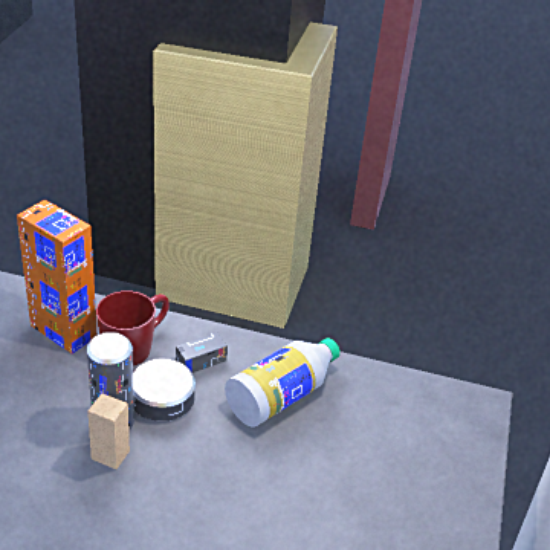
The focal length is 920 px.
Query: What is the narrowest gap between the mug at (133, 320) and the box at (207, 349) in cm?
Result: 3.3
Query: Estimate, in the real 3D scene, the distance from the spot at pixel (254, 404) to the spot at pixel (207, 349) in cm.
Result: 13.1
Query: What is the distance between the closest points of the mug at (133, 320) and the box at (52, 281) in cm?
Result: 1.2
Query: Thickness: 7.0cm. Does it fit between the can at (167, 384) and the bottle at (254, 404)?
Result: no
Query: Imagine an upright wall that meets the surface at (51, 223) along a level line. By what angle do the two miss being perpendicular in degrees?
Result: 1
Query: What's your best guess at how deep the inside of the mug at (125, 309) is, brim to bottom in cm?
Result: 7.1
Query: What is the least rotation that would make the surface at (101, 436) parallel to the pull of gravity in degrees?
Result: 0
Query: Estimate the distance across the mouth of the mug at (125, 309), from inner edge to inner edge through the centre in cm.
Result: 7.5
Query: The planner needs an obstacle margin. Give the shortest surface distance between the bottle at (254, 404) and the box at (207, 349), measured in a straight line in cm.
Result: 6.0
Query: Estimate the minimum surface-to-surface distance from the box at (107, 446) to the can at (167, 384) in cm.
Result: 5.4
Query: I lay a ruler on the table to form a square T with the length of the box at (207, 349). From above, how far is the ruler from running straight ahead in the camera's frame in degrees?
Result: 31
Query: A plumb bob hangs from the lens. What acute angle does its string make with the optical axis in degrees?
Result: 51
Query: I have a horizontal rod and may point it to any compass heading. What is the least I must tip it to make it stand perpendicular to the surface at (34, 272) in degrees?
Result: 0
